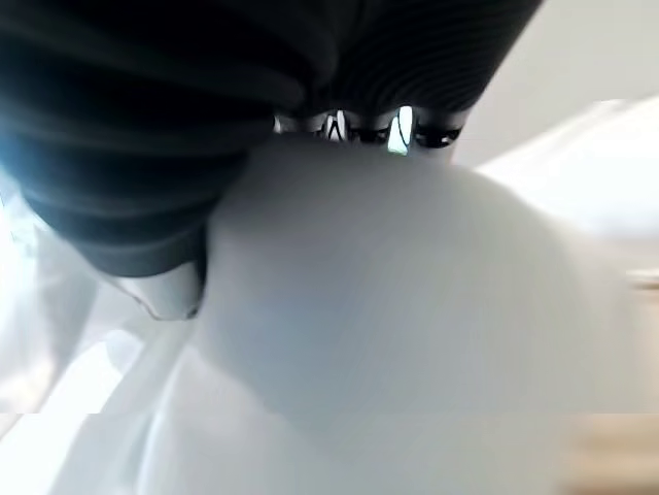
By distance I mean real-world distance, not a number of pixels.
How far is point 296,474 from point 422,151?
120 mm

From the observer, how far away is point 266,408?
112mm

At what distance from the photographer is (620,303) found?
0.14 m

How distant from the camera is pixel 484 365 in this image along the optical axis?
4.23 inches

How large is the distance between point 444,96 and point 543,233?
76 millimetres

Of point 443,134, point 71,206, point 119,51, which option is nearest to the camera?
point 119,51

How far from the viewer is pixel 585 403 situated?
121 millimetres

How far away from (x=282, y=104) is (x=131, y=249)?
0.05 m

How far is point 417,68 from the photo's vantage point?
7.0 centimetres

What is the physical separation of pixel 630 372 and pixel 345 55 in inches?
6.37

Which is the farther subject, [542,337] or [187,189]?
[542,337]

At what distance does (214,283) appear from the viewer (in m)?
0.11

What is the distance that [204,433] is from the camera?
0.414ft

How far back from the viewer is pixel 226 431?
4.80 inches

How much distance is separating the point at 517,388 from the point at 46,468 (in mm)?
246

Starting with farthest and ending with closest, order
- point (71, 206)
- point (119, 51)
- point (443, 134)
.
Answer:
point (443, 134) → point (71, 206) → point (119, 51)

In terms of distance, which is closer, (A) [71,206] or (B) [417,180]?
(A) [71,206]

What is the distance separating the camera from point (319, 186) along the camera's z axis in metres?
0.11

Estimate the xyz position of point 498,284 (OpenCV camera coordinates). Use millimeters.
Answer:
(64, 7, 114)

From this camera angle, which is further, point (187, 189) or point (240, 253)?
point (240, 253)

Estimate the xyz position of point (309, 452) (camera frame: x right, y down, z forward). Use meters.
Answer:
(-0.002, 0.066, 0.115)

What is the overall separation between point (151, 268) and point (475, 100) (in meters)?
0.10

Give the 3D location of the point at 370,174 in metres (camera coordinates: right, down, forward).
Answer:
(0.019, -0.030, 0.112)
